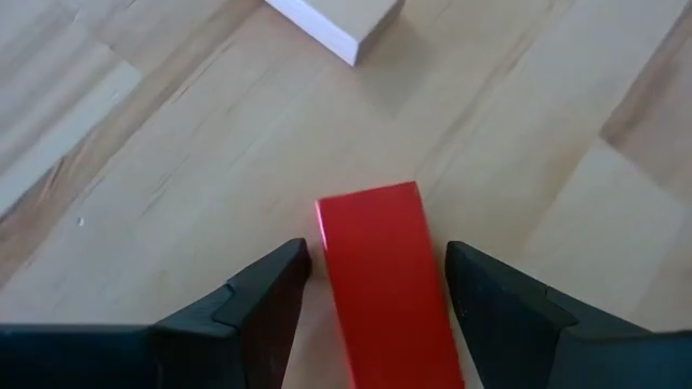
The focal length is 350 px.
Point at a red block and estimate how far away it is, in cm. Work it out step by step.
Position in the image: (378, 247)
Edges: (336, 305), (440, 283)
Span in pixels = √((440 − 336)² + (305 − 283)²) = 106 px
Actual span ≈ 2.9 cm
Distance = focal length × actual span ÷ span in pixels = 350 × 2.9 ÷ 106 = 9.6 cm
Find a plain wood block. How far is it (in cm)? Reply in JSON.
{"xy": [347, 23], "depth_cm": 10.5}
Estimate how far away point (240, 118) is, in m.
0.112
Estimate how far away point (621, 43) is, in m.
0.130
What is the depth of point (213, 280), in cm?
10.4
